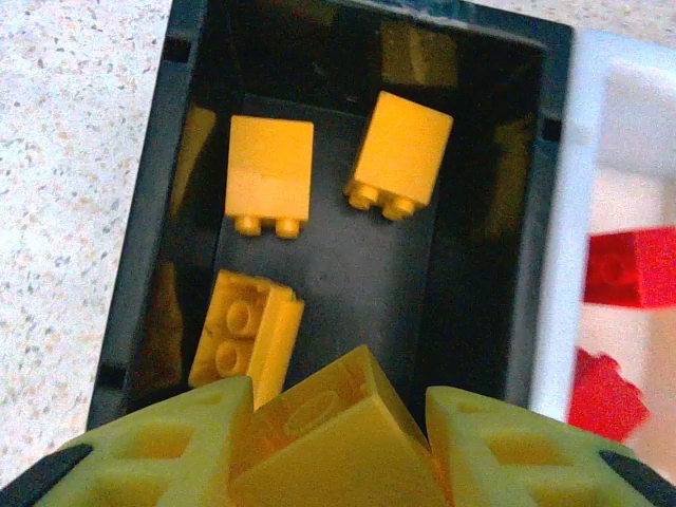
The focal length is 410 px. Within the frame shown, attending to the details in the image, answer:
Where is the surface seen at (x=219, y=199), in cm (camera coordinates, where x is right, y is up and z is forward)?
(-4.9, 2.2, 17.1)

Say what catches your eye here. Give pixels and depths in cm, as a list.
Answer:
- yellow-orange lego (333, 423): 7.0 cm
- black container (148, 211): 10.9 cm

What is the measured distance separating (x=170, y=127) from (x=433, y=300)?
0.407ft

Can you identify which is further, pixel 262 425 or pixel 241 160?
pixel 241 160

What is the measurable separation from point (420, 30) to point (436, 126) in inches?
1.80

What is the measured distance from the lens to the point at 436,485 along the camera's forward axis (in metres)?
0.074

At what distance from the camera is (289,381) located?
184mm

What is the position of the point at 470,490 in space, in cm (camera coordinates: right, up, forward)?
(2.0, -3.7, 6.3)

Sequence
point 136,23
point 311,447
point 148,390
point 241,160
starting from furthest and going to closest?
point 136,23, point 241,160, point 148,390, point 311,447

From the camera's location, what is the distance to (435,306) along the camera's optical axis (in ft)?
0.578

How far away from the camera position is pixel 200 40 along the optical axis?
114 millimetres

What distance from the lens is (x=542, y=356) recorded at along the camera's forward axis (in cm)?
12.0

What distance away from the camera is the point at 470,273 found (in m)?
0.151

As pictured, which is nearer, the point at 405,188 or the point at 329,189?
the point at 405,188

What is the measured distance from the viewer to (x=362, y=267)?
192mm

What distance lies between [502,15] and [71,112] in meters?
0.180

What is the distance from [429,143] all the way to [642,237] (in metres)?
0.090

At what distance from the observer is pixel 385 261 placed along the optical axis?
0.633ft
